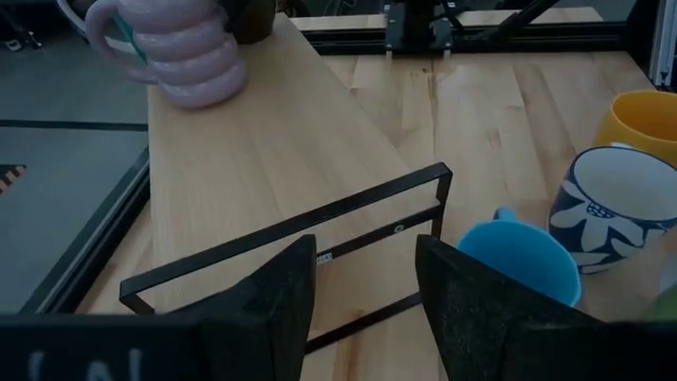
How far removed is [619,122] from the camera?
0.343 m

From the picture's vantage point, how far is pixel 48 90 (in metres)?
2.609

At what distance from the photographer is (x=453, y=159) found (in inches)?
18.38

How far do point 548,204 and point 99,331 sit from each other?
0.457 m

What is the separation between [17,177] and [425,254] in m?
2.683

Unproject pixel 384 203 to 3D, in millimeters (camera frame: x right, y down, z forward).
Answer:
(30, 7, 237)

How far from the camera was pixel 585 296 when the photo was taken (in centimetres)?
32.9

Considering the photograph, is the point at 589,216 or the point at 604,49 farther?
the point at 604,49

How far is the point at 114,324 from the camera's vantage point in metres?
0.034

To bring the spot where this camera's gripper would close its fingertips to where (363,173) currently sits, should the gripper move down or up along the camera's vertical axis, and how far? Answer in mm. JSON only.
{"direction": "up", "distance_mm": 35}

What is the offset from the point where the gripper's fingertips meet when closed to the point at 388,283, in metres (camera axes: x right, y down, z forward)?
(0.040, 0.074, 0.248)

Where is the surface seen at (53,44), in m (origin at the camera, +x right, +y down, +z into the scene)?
(-2.684, -1.387, 3.166)

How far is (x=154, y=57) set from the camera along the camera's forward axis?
30.4 cm

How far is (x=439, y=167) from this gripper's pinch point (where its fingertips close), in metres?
0.122

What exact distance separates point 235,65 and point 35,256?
1877 mm

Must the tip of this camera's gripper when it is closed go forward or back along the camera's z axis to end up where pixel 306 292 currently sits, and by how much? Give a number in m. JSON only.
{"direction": "back", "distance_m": 0.024}

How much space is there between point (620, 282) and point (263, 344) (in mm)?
408

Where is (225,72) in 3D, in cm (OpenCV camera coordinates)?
(-11.2, -11.8, 33.4)

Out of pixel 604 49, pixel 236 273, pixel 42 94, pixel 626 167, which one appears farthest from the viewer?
pixel 42 94

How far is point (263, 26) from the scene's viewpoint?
42.6 centimetres

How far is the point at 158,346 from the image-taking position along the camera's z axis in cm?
3.4

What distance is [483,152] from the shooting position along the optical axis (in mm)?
470

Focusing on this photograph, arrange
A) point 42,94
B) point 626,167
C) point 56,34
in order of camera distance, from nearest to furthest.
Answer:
point 626,167
point 42,94
point 56,34

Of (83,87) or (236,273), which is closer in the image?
(236,273)

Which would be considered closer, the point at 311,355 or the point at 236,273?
the point at 236,273

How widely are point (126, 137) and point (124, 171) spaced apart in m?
0.341

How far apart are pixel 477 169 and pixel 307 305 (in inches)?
16.28
